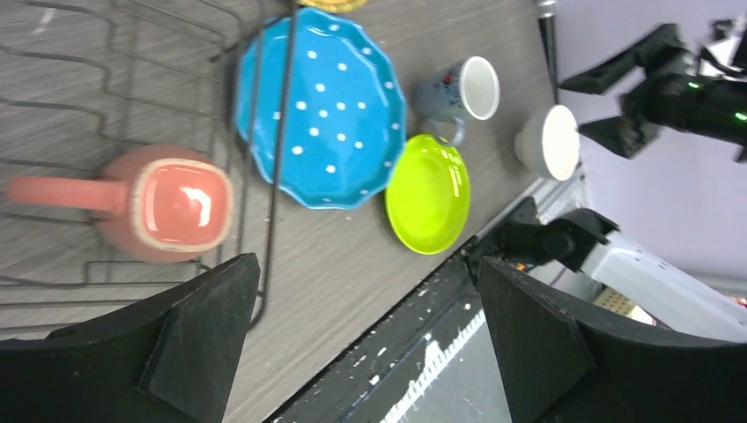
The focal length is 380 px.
Operator: Is 'go right' good advice for getting the gripper to the mug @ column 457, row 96, judging by the camera view?
Robot: Yes
Operator: If a perception system reported the mug's side relative to the gripper in the camera view without error, which side would it report, right or left?
Robot: Right
